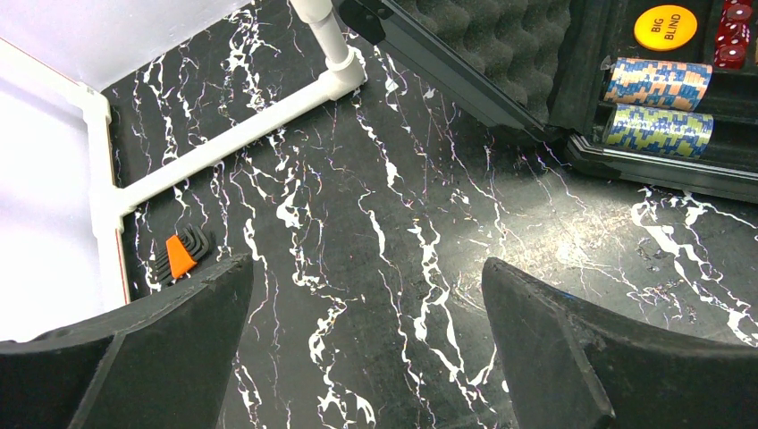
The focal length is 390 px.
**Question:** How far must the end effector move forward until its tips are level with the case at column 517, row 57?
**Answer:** Looks like 22 cm.

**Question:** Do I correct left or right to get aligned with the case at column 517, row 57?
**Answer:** Right, no doubt.

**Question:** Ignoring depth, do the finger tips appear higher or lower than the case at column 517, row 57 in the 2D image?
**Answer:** The finger tips are lower in the 2D image.

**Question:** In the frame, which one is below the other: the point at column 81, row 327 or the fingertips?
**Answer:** In the frame, the point at column 81, row 327 is below the fingertips.

